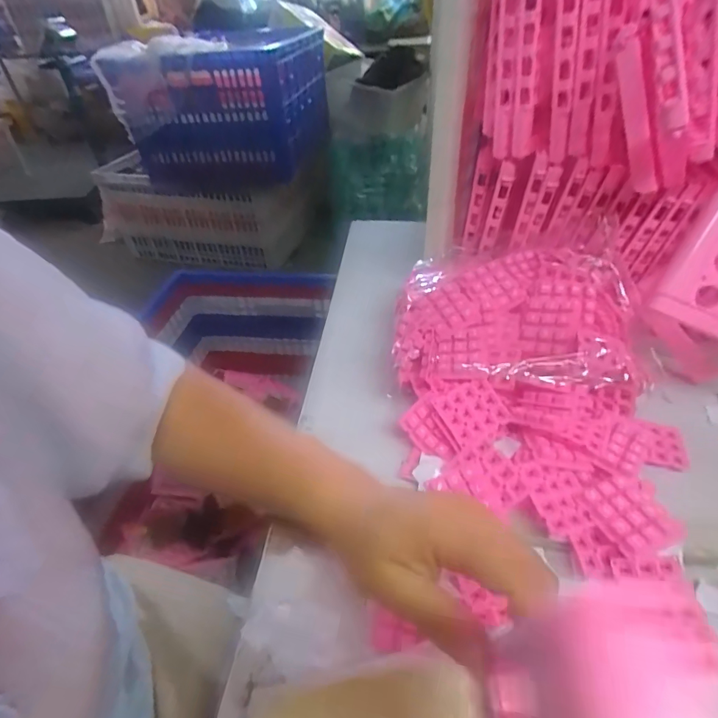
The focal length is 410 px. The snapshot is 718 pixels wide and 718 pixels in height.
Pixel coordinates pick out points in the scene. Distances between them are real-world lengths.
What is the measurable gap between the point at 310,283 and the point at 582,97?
80.2 cm

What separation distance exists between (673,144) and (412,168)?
161.7 centimetres

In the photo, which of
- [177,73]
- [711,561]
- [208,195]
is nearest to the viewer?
[711,561]

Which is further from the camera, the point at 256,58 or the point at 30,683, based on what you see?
the point at 256,58

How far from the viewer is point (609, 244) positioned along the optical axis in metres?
0.47

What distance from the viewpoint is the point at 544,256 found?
1.552 ft

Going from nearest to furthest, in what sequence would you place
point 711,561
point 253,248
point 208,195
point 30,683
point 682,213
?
1. point 30,683
2. point 711,561
3. point 682,213
4. point 208,195
5. point 253,248

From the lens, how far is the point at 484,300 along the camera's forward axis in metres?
0.43

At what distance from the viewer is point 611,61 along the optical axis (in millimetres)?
379

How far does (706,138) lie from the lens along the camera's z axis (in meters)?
0.36

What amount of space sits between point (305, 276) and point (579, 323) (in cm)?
81.9

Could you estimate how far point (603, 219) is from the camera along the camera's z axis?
1.492ft

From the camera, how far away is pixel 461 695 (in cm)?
24.6

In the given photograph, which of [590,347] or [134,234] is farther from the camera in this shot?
[134,234]

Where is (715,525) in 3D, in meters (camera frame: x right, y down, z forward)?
(0.294, 0.137, 0.342)

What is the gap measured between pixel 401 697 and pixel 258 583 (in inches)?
5.23

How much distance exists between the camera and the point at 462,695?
0.25 metres

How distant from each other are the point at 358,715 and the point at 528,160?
511mm

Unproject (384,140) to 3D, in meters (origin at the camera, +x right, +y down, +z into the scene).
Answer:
(0.112, -0.943, 1.789)

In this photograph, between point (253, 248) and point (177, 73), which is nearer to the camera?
point (177, 73)

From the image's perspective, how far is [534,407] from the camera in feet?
1.23

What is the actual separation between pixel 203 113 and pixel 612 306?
4.955 feet

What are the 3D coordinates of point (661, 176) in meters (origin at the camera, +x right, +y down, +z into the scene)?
(0.292, -0.176, 0.400)
